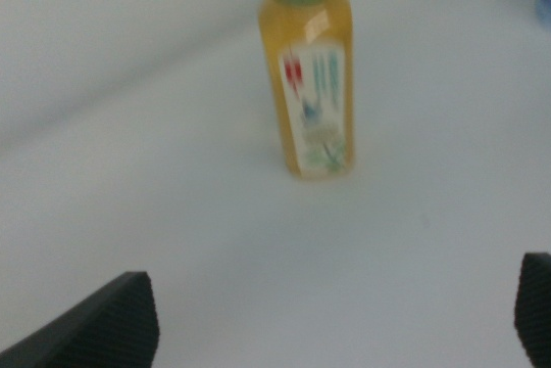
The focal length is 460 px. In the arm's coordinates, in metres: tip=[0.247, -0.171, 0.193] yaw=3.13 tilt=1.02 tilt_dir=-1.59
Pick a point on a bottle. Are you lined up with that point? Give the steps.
Bottle: pixel (306, 26)
Spot straight below the gripper: below the picture
Gap right in the picture ≈ -0.007 m
Gap up in the picture ≈ 0.205 m
Picture right, in the arm's axes = (cos(yaw), sin(yaw)) = (cos(3.13), sin(3.13)) = (-1.000, 0.012)
Picture up, in the arm's axes = (-sin(yaw), cos(yaw)) = (-0.012, -1.000)
Move = gap right × picture right + gap up × picture up = -0.007 × (-1.000, 0.012) + 0.205 × (-0.012, -1.000) = (0.005, -0.205) m
Goal = tip + move = (0.247, -0.171) + (0.005, -0.205) = (0.252, -0.376) m
Distance to move = √(0.005² + (-0.205)²) = 0.205 m
Lined up (within 0.02 m)? 0.205 ≥ 0.02, so no
